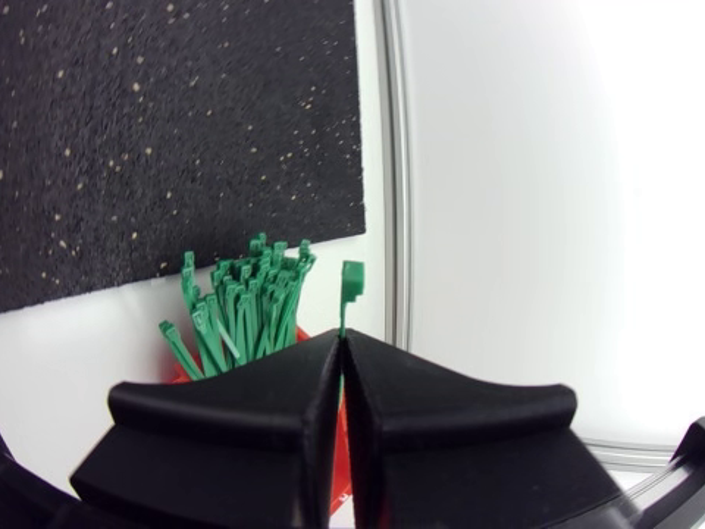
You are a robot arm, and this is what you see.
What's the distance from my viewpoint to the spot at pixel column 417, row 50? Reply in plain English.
From where the picture was taken, the spot at pixel column 417, row 50 is about 50.7 centimetres away.
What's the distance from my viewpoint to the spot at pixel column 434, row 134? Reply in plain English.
Along the camera's viewing axis, the spot at pixel column 434, row 134 is 53.2 centimetres out.
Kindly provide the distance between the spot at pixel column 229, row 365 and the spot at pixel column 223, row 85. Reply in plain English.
The Euclidean distance from the spot at pixel column 229, row 365 to the spot at pixel column 223, row 85 measures 26.0 centimetres.
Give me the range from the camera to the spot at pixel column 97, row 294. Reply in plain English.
The camera sees the spot at pixel column 97, row 294 at a depth of 21.3 centimetres.
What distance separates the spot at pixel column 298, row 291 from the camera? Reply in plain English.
Measured from the camera, the spot at pixel column 298, row 291 is 28.0 centimetres away.
